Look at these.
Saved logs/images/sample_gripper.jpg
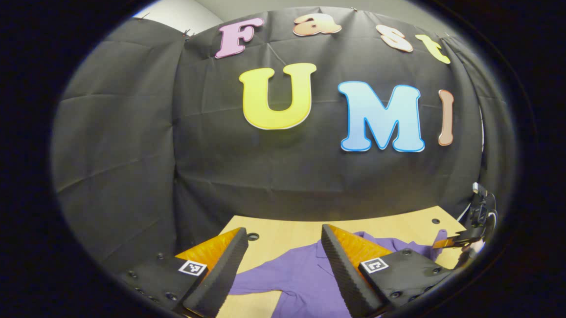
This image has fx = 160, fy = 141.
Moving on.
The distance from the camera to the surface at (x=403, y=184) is 0.59 m.
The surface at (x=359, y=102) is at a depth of 0.57 m.
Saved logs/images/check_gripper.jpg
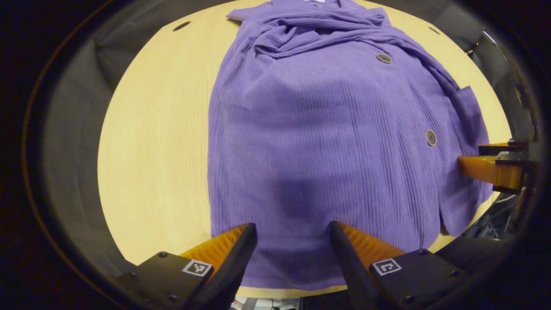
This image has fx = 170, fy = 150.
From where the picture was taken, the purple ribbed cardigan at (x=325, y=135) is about 0.15 m away.
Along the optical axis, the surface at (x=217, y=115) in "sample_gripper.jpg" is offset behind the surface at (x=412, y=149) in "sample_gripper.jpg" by 0.20 m.
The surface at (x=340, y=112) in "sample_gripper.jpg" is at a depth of 0.61 m.
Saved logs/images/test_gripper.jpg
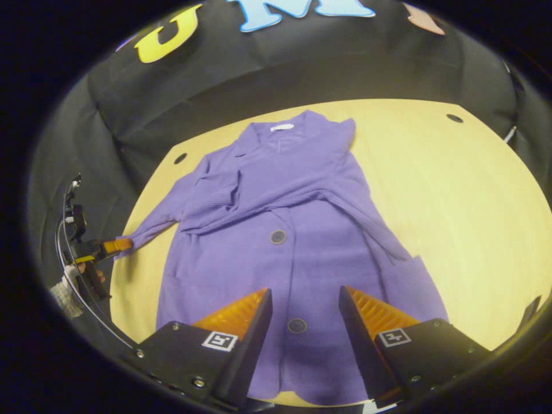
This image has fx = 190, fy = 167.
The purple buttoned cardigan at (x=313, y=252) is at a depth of 0.20 m.
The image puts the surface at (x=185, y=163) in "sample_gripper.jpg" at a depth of 0.81 m.
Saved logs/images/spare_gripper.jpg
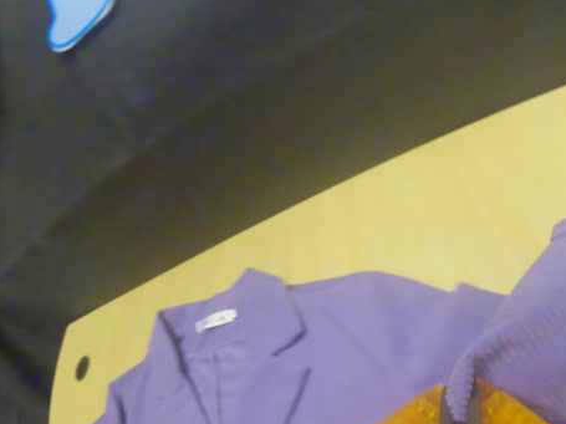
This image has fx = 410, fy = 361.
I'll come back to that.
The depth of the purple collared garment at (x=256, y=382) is 0.30 m.
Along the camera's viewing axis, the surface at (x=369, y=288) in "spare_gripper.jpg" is 0.33 m out.
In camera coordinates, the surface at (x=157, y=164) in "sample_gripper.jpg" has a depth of 0.72 m.
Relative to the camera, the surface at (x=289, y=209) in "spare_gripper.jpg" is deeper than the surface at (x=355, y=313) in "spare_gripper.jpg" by 0.21 m.
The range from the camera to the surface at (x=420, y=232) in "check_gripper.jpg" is 0.10 m.
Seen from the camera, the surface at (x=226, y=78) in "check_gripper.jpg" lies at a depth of 0.17 m.
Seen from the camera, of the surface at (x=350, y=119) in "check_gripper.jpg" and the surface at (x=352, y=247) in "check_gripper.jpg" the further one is the surface at (x=350, y=119) in "check_gripper.jpg".
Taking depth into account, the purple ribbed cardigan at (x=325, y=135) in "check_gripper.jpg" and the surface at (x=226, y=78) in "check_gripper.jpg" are 0.13 m apart.
